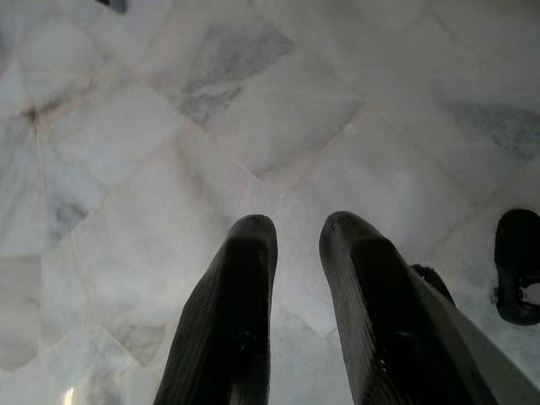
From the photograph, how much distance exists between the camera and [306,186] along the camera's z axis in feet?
2.17

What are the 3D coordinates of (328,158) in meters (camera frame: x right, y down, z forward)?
(0.107, -0.083, 0.655)

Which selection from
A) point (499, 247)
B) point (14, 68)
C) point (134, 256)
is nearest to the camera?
point (499, 247)

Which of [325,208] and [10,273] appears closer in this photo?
[325,208]

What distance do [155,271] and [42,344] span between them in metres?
0.33

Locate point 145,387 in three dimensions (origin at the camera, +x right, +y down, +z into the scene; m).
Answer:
(-0.269, 0.393, 0.723)

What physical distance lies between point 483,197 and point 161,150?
62.6 cm

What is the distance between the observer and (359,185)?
0.64 metres

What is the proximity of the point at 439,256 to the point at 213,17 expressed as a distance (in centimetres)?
64.4

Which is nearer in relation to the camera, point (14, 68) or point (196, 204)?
point (196, 204)

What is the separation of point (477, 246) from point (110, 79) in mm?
817

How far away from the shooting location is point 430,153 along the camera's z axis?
2.043ft

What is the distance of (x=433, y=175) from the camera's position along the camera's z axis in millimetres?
621

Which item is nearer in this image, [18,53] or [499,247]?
[499,247]

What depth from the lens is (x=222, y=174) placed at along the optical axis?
69.3cm

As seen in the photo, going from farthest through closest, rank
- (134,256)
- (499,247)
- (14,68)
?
(14,68), (134,256), (499,247)

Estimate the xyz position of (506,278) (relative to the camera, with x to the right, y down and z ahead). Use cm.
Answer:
(40.6, 13.3, 59.2)

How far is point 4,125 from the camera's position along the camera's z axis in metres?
0.81

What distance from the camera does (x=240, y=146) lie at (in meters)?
0.69

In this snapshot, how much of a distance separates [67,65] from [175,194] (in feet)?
1.36

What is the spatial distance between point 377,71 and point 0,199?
0.88 m

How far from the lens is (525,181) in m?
0.60

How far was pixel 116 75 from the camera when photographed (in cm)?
75.4
